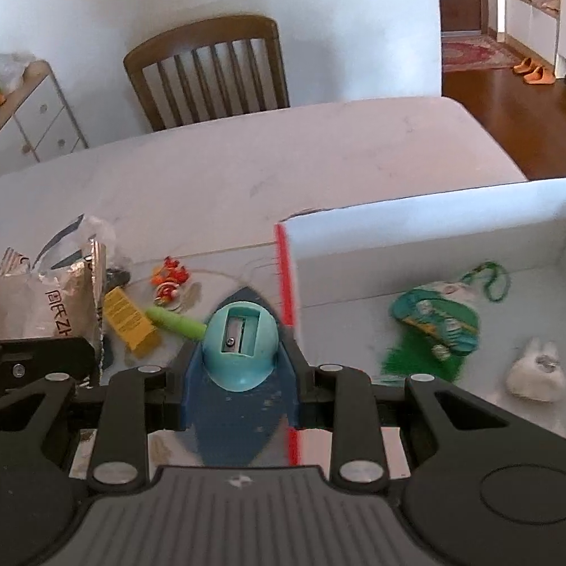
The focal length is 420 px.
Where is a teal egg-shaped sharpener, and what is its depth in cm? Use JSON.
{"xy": [241, 332], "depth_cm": 14.3}
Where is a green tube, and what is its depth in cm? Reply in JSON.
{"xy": [173, 321], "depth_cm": 38.9}
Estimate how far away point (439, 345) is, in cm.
29.2
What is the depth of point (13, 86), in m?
1.111
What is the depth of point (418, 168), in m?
0.479
